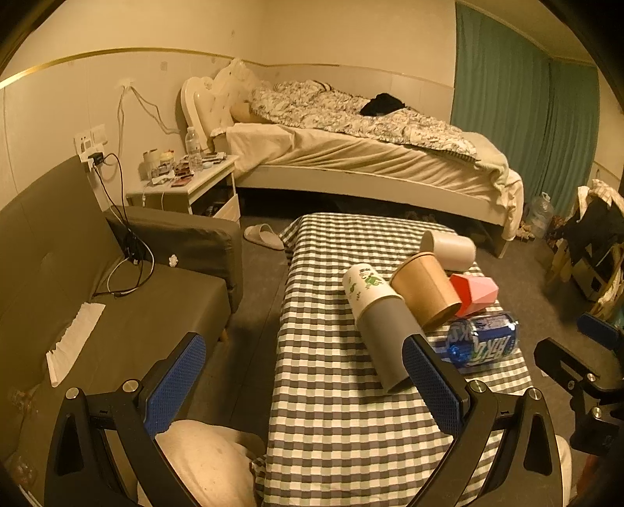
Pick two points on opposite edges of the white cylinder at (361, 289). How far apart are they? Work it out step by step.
Real size ≈ 5.5 cm
Endpoints: (347, 297), (383, 278)
Size in pixels = √((383 − 347)² + (297 − 278)²) = 41 px
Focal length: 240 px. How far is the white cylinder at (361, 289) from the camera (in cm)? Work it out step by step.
Depth = focal length × real size ÷ size in pixels = 240 × 5.5 ÷ 41 = 32.2 cm
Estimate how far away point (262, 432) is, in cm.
61.4
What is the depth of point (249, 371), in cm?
77.7
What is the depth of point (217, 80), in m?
1.19
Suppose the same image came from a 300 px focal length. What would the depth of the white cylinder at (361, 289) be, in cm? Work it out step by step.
Depth = focal length × real size ÷ size in pixels = 300 × 5.5 ÷ 41 = 40.2 cm
